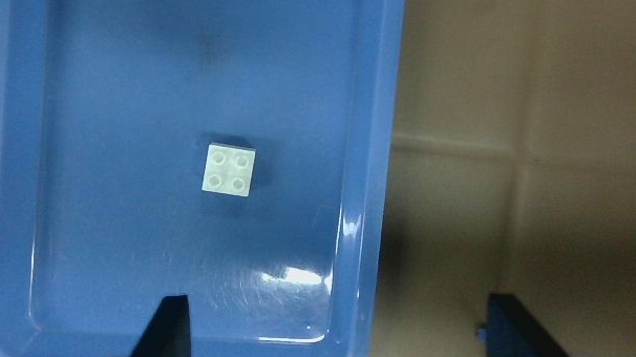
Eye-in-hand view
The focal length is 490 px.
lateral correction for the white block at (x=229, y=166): left
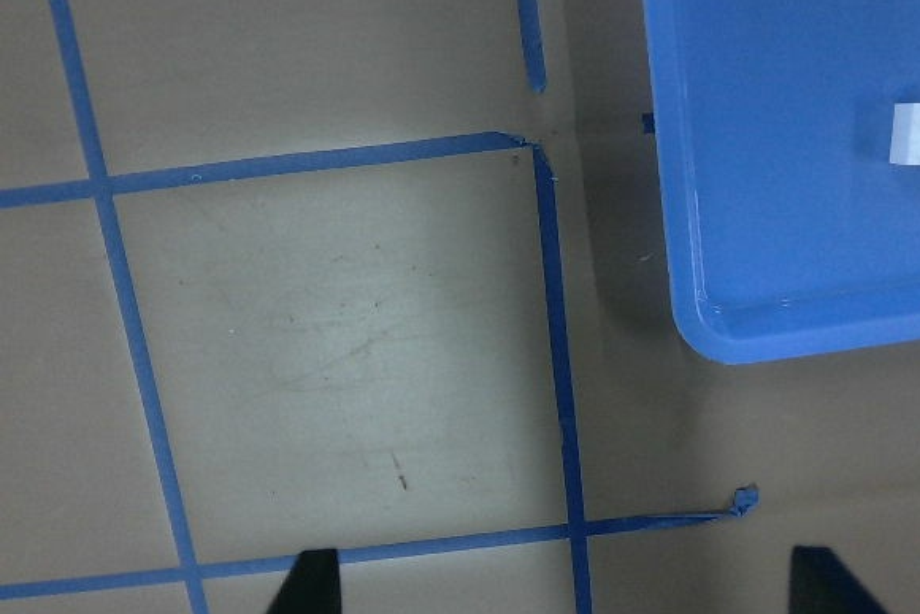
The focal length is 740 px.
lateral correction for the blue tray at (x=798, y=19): right
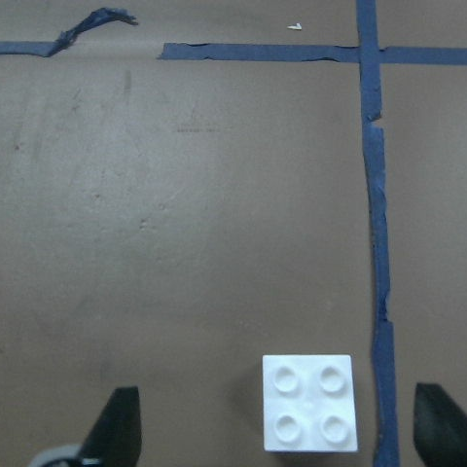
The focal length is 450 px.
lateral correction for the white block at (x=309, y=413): right
